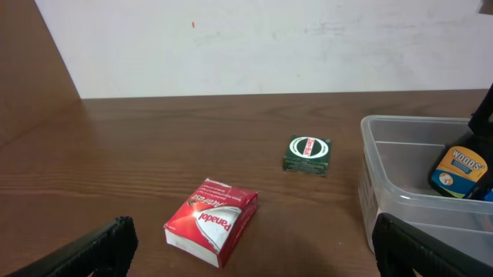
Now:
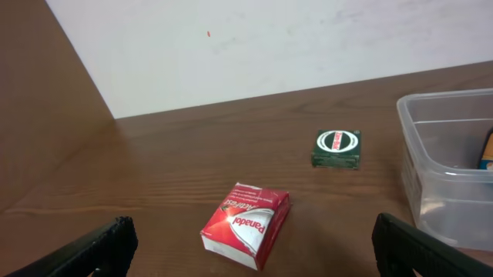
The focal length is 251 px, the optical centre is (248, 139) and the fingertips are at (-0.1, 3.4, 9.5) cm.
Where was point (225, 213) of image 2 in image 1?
[191, 208]
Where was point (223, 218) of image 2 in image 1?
[189, 212]
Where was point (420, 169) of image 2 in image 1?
[377, 189]
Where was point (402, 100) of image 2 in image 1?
[366, 119]
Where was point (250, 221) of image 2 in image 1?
[217, 218]
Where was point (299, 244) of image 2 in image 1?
[263, 244]
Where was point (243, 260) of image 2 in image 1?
[205, 257]
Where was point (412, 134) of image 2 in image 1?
[373, 152]
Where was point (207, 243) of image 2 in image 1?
[170, 237]
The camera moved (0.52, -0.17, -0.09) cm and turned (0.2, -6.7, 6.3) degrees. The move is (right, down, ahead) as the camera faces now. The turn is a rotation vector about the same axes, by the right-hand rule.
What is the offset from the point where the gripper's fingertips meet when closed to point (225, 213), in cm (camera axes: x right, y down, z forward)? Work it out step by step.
Match in image 1: (191, 208)
Lens distortion: small
Without the rotation = (191, 208) rotated by (-0.2, 6.7, -6.3) degrees = (229, 212)
Shift in x = 229 − 225 = 4 px, too small to triangulate
Depth by eye ≈ 28.2 cm
Right of the camera = (x − centre x) × depth ÷ focal length = (225 − 248) × 28.2 ÷ 251 = -2.6 cm
Down from the camera = (y − centre y) × depth ÷ focal length = (213 − 139) × 28.2 ÷ 251 = 8.3 cm
Offset = (right, down, depth) − fingertips = (-2.6, 8.3, 28.2) − (-0.1, 3.4, 9.5) = (-2.5, 4.9, 18.7) cm
Between the fingers? no
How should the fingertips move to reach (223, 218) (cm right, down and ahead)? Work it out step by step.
Match in image 1: (189, 212)
Lens distortion: small
Without the rotation = (189, 212) rotated by (-0.2, 6.7, -6.3) degrees = (227, 216)
Shift in x = 227 − 223 = 4 px, too small to triangulate
Depth by eye ≈ 27.7 cm
Right of the camera = (x − centre x) × depth ÷ focal length = (223 − 248) × 27.7 ÷ 251 = -2.8 cm
Down from the camera = (y − centre y) × depth ÷ focal length = (218 − 139) × 27.7 ÷ 251 = 8.7 cm
Offset = (right, down, depth) − fingertips = (-2.8, 8.7, 27.7) − (-0.1, 3.4, 9.5) = (-2.7, 5.3, 18.2) cm
Between the fingers? no
